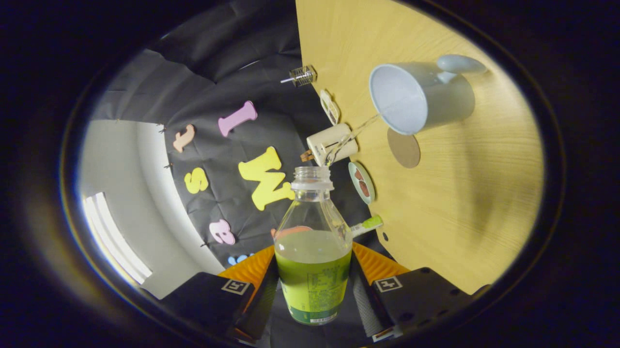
Operator: Of the two, point <224, 257> and point <327, 187>, which one is farther back?
Robot: point <224, 257>
Operator: Along the viewing direction, how far away is point <409, 175>?
Robot: 0.326 metres
Operator: please estimate depth for point <429, 247>
Robot: 0.288 metres
